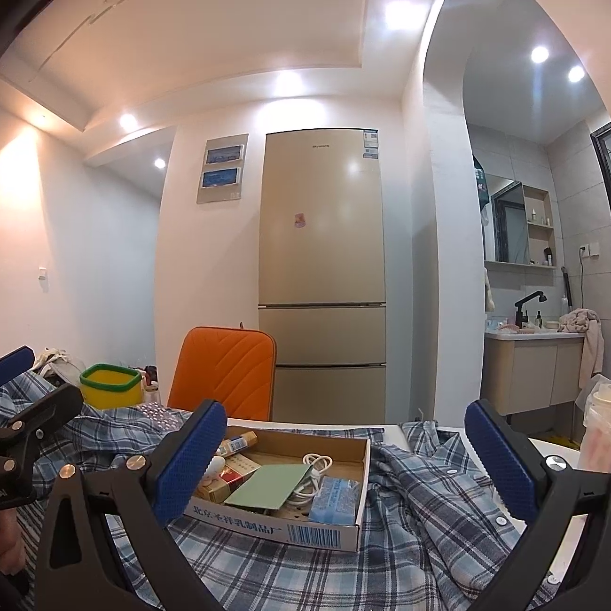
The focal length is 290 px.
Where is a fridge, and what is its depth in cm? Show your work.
Position in the image: (321, 308)
Opposite edges: (259, 277), (384, 276)
Span in the image = sqrt((384 - 259)^2 + (277 - 276)^2) = 125 px
Real span: about 51.3 cm
Distance = focal length * real span / span in the image = 290 * 51.3 / 125 = 119.0 cm
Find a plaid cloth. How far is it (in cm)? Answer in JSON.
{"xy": [434, 546], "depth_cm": 19.5}
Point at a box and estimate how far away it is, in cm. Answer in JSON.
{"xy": [287, 525], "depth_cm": 21.0}
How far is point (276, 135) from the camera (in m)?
1.121
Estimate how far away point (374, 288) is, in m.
1.159
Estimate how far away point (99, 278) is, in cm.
220.3
